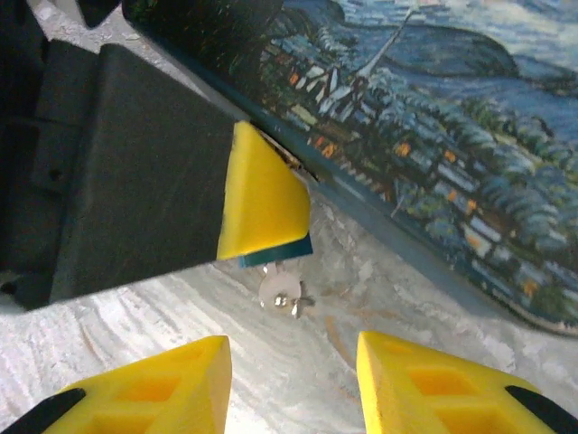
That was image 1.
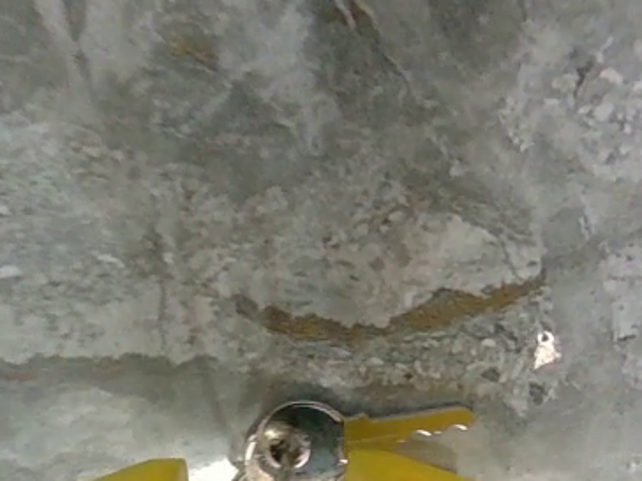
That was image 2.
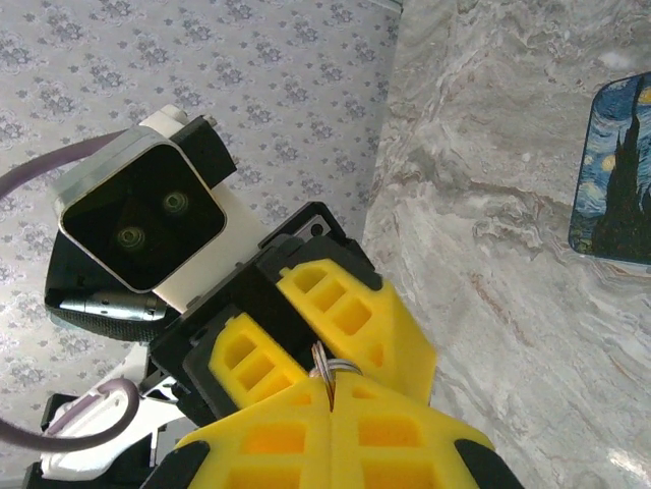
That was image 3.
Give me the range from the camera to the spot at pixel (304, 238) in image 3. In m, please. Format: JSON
{"answer_m": 0.176}

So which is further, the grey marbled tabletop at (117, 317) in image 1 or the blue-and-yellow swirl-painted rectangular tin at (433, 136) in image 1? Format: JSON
{"answer": "grey marbled tabletop"}

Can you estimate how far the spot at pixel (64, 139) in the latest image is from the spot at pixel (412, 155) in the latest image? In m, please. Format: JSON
{"answer_m": 0.574}

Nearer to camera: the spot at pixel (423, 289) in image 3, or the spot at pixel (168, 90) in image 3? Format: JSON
{"answer": "spot at pixel (423, 289) in image 3"}

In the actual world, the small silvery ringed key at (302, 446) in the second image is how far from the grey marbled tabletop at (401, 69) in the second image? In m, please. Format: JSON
{"answer_m": 0.054}

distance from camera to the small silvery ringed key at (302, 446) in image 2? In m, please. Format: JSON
{"answer_m": 0.100}

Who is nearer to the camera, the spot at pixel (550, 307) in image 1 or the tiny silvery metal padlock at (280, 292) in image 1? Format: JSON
{"answer": "spot at pixel (550, 307) in image 1"}

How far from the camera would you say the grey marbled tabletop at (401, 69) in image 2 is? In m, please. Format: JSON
{"answer_m": 0.083}

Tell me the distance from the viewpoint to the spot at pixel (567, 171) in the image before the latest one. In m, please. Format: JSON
{"answer_m": 0.086}

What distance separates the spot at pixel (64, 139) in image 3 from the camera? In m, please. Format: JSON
{"answer_m": 0.647}

